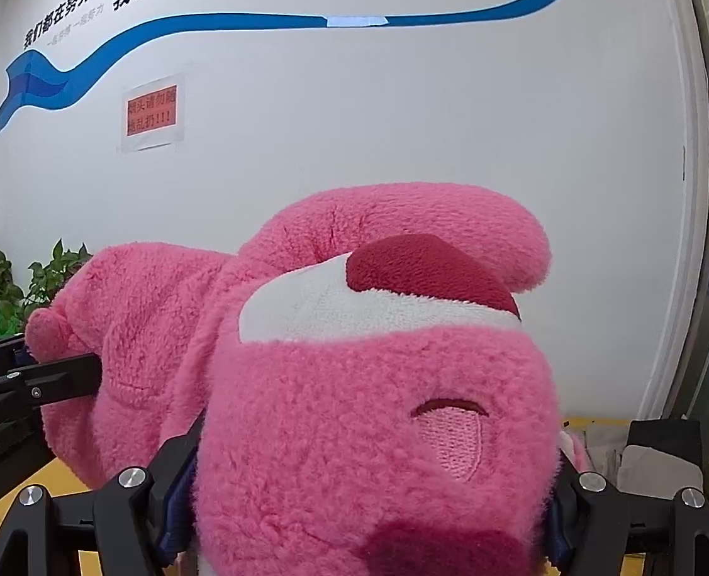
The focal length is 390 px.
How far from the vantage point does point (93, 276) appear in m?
0.158

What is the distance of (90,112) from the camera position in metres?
1.011

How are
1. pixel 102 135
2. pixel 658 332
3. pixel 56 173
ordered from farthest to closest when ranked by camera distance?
pixel 56 173
pixel 102 135
pixel 658 332

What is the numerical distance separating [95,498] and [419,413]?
0.075 m

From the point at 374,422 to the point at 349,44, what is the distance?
87.0 centimetres

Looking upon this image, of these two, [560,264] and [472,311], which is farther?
[560,264]

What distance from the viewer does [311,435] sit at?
7.2 cm

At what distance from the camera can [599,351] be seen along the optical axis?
0.743 meters

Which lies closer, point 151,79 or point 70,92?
point 151,79

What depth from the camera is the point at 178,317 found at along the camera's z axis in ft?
0.480

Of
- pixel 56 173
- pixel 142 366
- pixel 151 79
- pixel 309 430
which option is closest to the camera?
pixel 309 430

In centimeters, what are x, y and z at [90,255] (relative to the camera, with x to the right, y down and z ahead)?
(-95.7, -12.2, 116.4)

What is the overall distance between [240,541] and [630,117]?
892mm

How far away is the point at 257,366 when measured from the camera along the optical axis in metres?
0.087

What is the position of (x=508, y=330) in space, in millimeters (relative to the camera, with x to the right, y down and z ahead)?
(34, 9, 82)

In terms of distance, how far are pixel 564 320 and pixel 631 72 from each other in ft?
1.882

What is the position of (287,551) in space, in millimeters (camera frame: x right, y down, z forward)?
(-13, 50, 60)

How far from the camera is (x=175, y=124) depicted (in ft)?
3.015

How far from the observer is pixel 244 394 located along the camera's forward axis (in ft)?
0.273

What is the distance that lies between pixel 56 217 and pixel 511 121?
1603mm

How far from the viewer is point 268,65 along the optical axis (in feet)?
2.624

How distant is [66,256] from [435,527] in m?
1.510
